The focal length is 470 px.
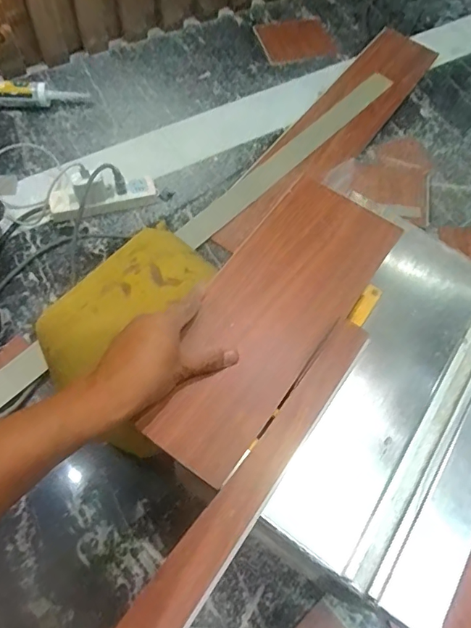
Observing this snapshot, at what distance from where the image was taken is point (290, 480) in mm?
442

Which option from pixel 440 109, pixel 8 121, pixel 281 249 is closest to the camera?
pixel 281 249

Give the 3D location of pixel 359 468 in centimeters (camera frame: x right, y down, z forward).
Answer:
(12.1, 14.9, 45.4)

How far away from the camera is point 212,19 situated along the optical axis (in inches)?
43.45

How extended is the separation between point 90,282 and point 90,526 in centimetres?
34.7

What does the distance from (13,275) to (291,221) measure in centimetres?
51.2

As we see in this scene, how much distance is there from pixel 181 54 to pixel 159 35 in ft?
0.23

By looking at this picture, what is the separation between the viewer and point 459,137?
3.370ft

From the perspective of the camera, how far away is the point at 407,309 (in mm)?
535

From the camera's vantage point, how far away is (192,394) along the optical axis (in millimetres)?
468

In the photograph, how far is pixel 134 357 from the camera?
0.43 meters

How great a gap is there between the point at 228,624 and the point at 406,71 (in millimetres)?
1147

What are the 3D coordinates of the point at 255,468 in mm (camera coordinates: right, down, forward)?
(19, 146, 443)

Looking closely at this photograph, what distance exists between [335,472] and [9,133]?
0.89 meters

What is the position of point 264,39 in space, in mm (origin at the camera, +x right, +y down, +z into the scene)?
(68, -651, 1111)

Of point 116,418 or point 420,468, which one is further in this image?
point 420,468

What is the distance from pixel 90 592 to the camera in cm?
62.0

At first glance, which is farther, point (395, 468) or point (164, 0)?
point (164, 0)

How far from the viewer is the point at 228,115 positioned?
1011 millimetres

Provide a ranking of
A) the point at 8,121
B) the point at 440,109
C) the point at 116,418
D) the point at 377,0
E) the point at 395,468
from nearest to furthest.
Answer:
the point at 116,418, the point at 395,468, the point at 8,121, the point at 440,109, the point at 377,0

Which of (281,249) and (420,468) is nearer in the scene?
(420,468)

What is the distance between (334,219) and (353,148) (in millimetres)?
495

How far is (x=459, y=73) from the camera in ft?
3.64
